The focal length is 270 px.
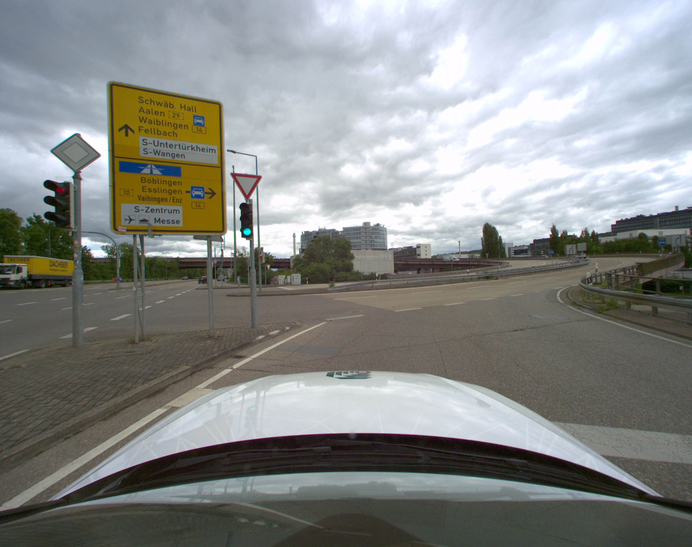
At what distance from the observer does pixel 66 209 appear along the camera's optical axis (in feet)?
17.4

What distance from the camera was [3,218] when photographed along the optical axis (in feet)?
111

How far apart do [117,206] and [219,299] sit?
1270 cm

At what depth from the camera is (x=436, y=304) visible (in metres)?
12.4

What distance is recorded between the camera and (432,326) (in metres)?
7.75

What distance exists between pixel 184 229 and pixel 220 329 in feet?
8.30

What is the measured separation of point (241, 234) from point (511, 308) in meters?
10.2

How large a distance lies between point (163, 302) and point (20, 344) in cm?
997

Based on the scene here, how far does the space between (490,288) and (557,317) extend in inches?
504

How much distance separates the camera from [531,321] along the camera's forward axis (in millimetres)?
8205

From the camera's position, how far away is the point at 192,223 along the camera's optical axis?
20.7 ft

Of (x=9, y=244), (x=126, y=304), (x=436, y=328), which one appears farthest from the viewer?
(x=9, y=244)

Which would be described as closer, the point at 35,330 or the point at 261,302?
the point at 35,330

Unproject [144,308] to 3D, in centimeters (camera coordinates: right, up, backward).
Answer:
(-973, -167, -1314)

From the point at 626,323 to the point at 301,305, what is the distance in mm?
11276

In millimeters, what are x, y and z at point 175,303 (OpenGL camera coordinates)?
(-9769, -1658, -15568)

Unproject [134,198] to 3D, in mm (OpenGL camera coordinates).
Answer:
(-4626, 1618, -5915)

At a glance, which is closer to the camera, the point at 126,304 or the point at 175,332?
the point at 175,332

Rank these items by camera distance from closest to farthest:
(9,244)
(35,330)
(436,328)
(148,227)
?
(148,227), (436,328), (35,330), (9,244)

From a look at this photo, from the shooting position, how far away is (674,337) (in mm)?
6042

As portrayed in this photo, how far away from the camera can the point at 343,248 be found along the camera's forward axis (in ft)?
259

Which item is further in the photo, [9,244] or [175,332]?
[9,244]

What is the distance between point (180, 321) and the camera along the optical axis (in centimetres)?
938
